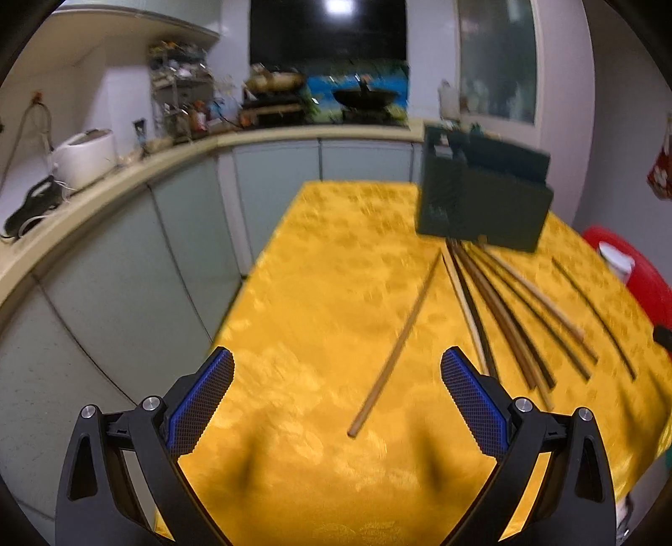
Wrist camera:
Out of point (195, 145) and point (322, 384), closest to the camera is point (322, 384).
From the camera's viewpoint, the closer of point (323, 407) and point (214, 311) is point (323, 407).
Point (521, 132) has a depth from the camera of 65.8 centimeters.
In camera coordinates, point (234, 428) has a depth of 15.1 centimeters.
Point (349, 250) appears at a camera distance of 33.6 centimeters.
A string stretched from point (521, 132) to point (349, 250) would measure 90.4 centimeters.
